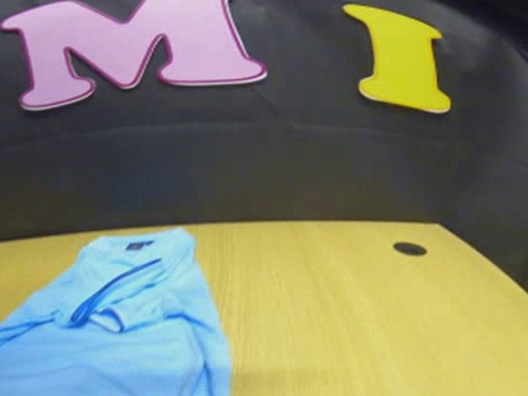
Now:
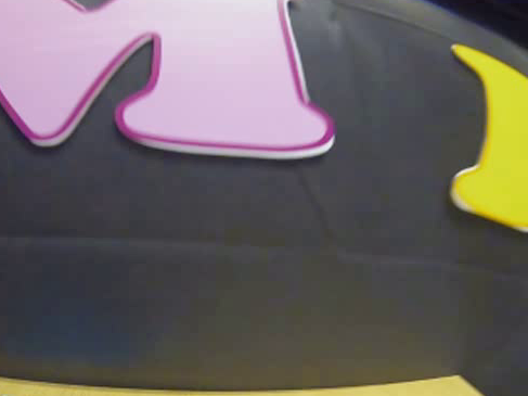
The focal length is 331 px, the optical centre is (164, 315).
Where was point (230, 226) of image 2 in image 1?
[224, 116]
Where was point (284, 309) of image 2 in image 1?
[268, 158]
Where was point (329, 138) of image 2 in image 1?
[264, 72]
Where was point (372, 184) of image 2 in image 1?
[298, 89]
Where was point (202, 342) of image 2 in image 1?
[225, 181]
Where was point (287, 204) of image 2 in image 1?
[251, 103]
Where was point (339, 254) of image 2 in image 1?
[290, 126]
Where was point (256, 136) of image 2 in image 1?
[226, 75]
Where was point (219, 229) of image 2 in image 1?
[219, 118]
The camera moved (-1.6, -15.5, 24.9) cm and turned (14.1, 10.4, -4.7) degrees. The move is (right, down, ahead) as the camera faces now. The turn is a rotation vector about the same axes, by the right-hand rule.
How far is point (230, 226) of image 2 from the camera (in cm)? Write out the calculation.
In image 1: (224, 116)
Lens distortion: too large to triangulate
Estimated depth ≈ 24.7 cm
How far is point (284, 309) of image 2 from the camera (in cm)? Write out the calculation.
In image 1: (268, 158)
Lens distortion: too large to triangulate
Estimated depth ≈ 30.4 cm
